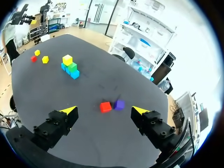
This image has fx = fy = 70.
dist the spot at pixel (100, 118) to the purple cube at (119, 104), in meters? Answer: 0.087 m
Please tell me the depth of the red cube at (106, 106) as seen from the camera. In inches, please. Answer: 9.5 in
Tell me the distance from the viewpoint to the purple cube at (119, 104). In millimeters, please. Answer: 262 mm
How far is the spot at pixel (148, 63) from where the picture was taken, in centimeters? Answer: 156.3 cm
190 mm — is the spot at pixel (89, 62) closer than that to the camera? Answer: No
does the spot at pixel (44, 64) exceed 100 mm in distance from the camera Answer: Yes
